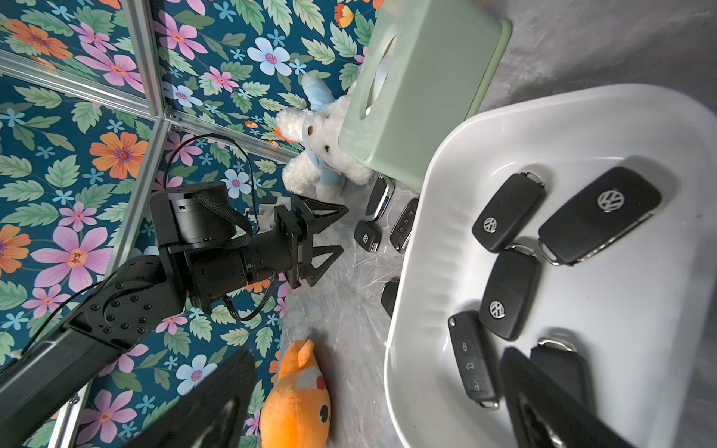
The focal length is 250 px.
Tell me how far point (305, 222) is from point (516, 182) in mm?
215

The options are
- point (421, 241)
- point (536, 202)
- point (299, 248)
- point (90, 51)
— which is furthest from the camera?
point (90, 51)

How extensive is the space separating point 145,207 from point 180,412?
0.783m

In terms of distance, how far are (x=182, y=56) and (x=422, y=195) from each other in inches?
23.50

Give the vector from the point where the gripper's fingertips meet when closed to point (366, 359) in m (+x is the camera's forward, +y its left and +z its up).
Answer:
(0.260, 0.002, -0.135)

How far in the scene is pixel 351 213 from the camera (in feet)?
1.548

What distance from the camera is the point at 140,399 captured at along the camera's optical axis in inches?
23.49

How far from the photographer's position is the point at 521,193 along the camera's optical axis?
200 millimetres

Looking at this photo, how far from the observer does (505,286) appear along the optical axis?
19.4cm

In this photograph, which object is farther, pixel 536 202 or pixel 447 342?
pixel 447 342

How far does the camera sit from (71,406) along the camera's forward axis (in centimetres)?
50.7

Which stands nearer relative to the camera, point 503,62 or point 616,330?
point 616,330

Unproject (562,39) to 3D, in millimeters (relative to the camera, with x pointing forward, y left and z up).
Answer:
(213, -165, 142)

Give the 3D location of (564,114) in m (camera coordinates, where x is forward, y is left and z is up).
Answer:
(0.151, -0.118, 0.059)

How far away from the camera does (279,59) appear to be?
514 millimetres

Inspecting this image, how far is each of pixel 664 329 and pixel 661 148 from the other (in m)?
0.095

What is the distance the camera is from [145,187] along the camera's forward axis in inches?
25.23

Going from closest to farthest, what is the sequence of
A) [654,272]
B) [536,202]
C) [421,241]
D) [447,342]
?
[654,272], [536,202], [421,241], [447,342]

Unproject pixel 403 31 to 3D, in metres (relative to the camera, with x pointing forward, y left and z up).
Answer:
(0.240, -0.033, 0.167)

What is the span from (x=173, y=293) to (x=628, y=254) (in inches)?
13.97

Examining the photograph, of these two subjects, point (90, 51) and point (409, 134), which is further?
point (90, 51)

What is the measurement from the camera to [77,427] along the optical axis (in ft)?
1.774

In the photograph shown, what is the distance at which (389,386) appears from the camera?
8.56 inches

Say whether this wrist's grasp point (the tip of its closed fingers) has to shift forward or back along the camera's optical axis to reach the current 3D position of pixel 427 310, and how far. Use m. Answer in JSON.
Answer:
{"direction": "forward", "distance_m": 0.141}

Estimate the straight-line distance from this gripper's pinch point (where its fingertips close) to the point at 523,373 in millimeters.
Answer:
51

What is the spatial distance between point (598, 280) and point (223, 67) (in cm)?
68.3

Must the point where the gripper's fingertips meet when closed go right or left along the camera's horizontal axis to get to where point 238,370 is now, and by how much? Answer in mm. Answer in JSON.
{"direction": "left", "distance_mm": 44}
